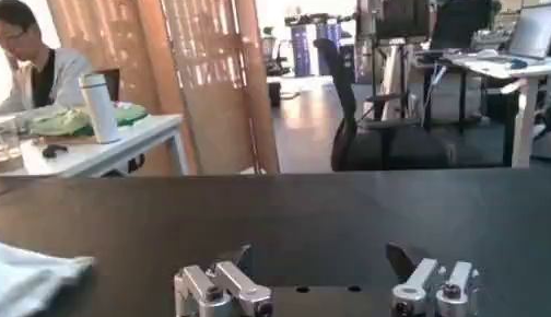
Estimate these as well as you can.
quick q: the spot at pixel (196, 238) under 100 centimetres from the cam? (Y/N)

Y.

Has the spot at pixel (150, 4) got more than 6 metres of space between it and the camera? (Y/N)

N.

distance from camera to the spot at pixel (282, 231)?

Close to 47.4 centimetres.

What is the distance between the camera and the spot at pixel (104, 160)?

Estimated at 99.6 centimetres.

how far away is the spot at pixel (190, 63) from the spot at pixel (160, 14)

Around 32.8 centimetres.

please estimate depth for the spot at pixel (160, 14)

Maybe 223.0 centimetres.

